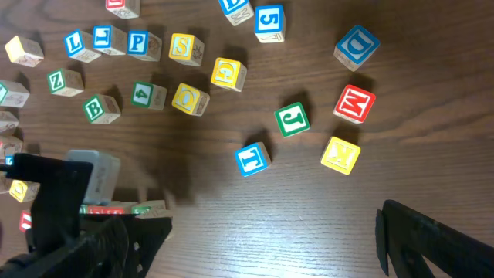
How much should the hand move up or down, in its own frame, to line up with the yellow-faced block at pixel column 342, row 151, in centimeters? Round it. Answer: In the gripper's own frame, the vertical correction needed to align with the yellow-faced block at pixel column 342, row 151 is 5 cm down.
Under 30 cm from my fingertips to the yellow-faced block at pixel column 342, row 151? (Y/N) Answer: Y
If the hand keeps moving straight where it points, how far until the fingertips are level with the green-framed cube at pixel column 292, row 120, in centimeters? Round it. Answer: In the gripper's forward direction, the gap from the tips to the green-framed cube at pixel column 292, row 120 measures 18 cm.
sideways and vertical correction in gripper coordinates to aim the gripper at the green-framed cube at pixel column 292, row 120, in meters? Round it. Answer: To line the gripper up with the green-framed cube at pixel column 292, row 120 in its own frame, it should move 0.05 m to the right and 0.02 m down.
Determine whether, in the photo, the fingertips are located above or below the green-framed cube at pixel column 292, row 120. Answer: The fingertips appear below the green-framed cube at pixel column 292, row 120 in the photo.
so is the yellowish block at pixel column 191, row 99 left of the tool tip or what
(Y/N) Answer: Y
